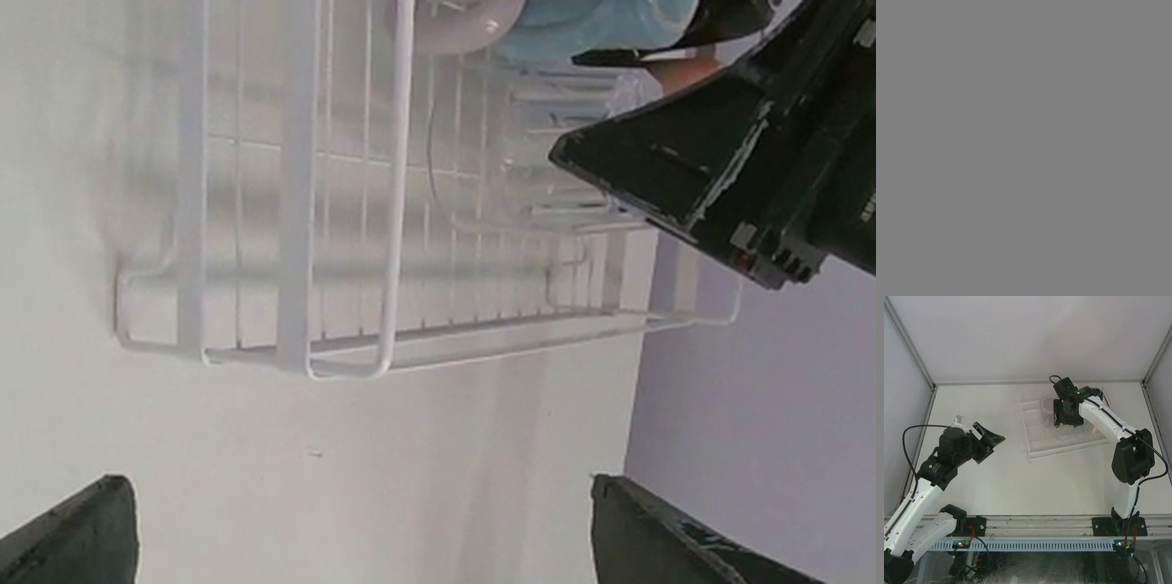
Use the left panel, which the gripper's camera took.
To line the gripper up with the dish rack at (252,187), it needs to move 2 inches to the left.
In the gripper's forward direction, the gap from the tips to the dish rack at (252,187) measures 10 inches.
